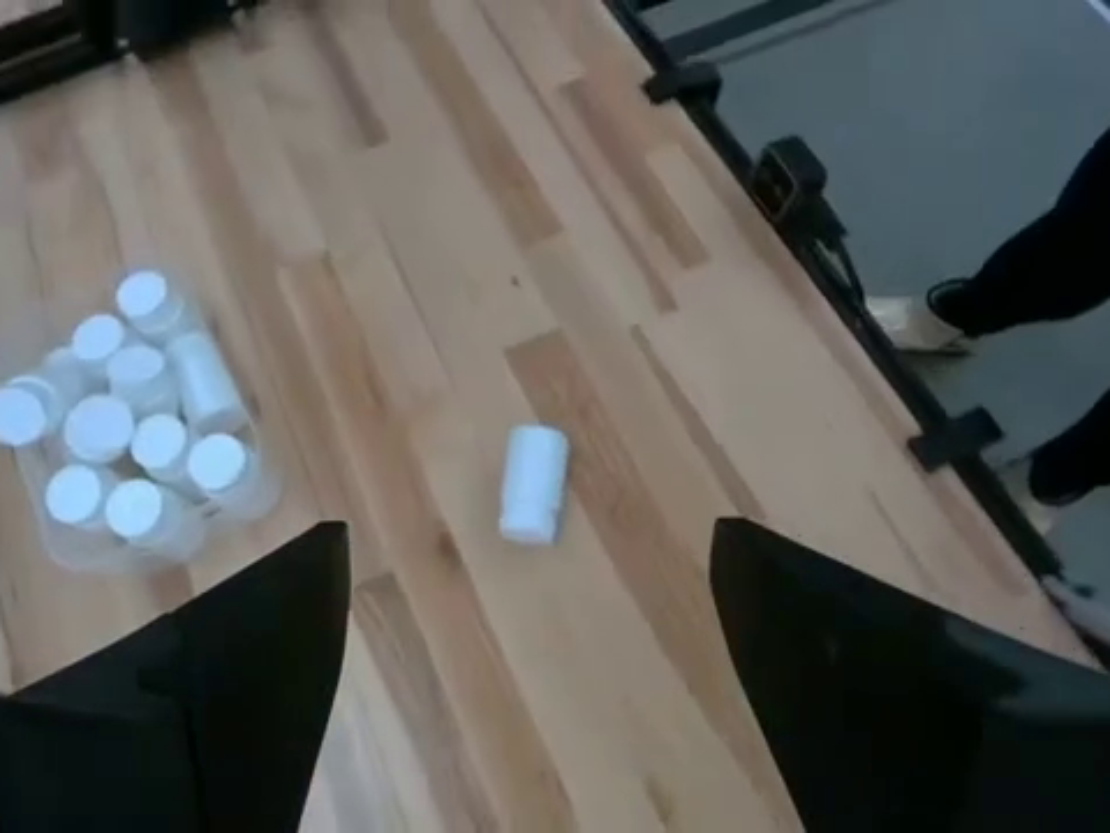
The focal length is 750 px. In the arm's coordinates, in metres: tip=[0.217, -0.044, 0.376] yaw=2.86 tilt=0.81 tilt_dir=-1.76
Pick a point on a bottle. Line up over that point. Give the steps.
Bottle: at (237, 484)
Spot straight below the gripper: (547, 733)
Gap right in the picture ~ -0.186 m
Gap up in the picture ~ 0.138 m
Picture right, in the arm's axes = (cos(yaw), sin(yaw)) = (cos(2.86), sin(2.86)) = (-0.961, 0.278)
Picture up, in the arm's axes = (-sin(yaw), cos(yaw)) = (-0.278, -0.961)
Move = gap right * picture right + gap up * picture up = -0.186 * (-0.961, 0.278) + 0.138 * (-0.278, -0.961) = (0.140, -0.184) m
Goal = tip + move = (0.217, -0.044) + (0.140, -0.184) = (0.357, -0.228) m
Distance to move = sqrt(0.140**2 + (-0.184)**2) = 0.231 m
Lined up before moving (within 0.02 m)? 0.231 >= 0.02, so no
